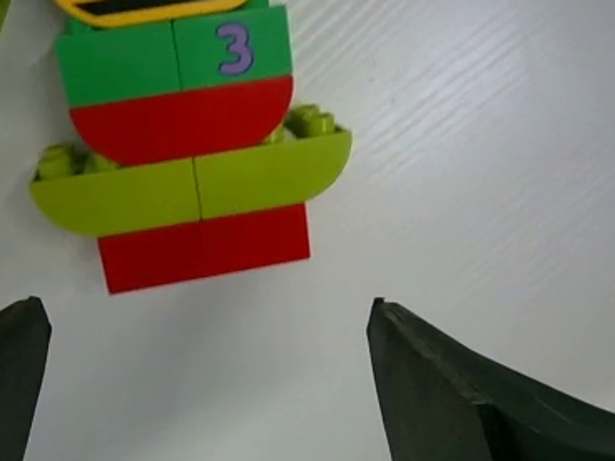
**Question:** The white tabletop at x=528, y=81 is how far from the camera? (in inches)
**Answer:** It's about 9 inches away.

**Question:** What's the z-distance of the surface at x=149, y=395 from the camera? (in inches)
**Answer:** 10 inches from the camera.

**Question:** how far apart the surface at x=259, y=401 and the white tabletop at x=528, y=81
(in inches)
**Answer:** About 6 inches.

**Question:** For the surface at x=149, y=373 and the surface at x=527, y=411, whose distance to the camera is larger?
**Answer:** The surface at x=149, y=373 sits farther back.

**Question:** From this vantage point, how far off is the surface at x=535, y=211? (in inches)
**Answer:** Maybe 10 inches.

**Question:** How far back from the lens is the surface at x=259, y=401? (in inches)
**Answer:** 10 inches or so.

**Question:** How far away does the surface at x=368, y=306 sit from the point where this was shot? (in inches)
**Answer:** Roughly 10 inches from the viewpoint.

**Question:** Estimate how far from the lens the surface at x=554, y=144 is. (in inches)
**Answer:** Maybe 10 inches.

